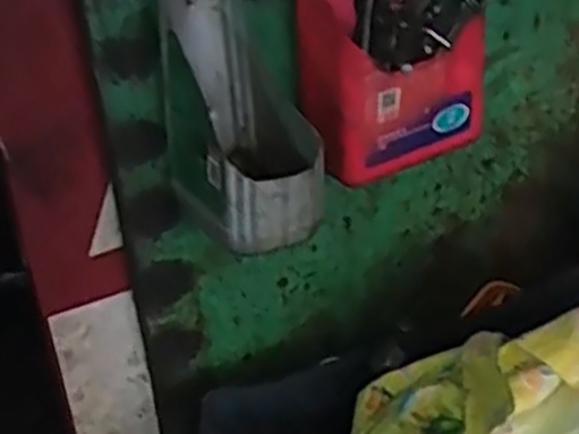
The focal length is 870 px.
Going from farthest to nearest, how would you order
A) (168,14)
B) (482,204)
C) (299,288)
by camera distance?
(482,204) > (299,288) > (168,14)

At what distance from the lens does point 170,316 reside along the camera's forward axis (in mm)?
560

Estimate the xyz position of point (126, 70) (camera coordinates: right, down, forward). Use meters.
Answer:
(-0.092, -0.082, 0.491)

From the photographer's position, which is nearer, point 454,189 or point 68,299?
point 68,299

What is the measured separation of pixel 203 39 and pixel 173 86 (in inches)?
1.53

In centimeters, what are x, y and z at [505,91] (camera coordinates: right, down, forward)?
(16.3, -9.5, 65.5)

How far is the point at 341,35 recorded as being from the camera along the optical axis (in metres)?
0.494

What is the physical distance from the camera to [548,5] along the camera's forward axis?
649 millimetres

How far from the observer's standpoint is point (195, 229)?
1.762 feet

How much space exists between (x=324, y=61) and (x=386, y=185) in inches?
5.14

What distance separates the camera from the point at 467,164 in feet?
2.165

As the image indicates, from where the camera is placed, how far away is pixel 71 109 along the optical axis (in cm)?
55.5

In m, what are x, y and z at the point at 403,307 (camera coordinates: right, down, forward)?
(0.089, 0.070, 0.671)

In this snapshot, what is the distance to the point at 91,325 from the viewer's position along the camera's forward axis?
560 mm

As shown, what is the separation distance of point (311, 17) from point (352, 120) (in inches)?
2.65

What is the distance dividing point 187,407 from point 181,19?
0.872 feet

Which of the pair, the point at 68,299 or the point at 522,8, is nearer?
the point at 68,299

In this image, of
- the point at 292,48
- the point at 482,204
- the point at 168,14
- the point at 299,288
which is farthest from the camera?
the point at 482,204

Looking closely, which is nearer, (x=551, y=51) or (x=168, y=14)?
(x=168, y=14)

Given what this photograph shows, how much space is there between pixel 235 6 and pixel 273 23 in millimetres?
28

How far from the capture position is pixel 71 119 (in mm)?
564

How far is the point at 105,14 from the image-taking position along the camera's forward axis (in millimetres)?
477

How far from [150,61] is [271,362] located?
0.777 feet
